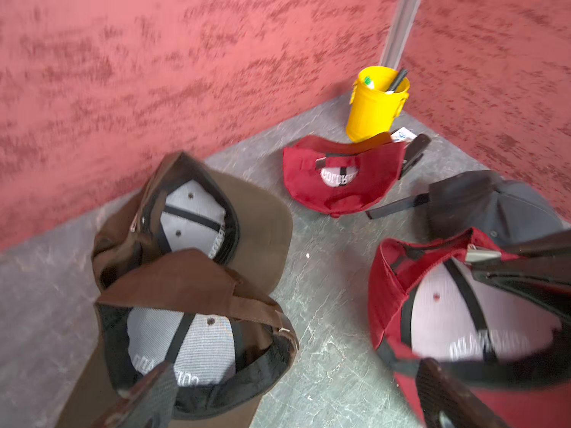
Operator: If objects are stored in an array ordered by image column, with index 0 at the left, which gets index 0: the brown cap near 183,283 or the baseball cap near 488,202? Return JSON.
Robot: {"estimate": "the brown cap"}
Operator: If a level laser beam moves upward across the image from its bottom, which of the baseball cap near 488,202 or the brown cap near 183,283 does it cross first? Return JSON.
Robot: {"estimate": "the brown cap"}
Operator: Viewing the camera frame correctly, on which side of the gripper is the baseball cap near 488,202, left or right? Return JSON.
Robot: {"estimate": "right"}
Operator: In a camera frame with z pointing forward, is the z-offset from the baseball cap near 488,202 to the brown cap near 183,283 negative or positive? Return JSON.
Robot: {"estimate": "negative"}
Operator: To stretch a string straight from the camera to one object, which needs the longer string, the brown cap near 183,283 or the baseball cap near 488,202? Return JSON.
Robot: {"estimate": "the baseball cap"}
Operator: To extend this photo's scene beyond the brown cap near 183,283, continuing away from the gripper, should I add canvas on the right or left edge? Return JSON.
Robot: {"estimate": "left"}
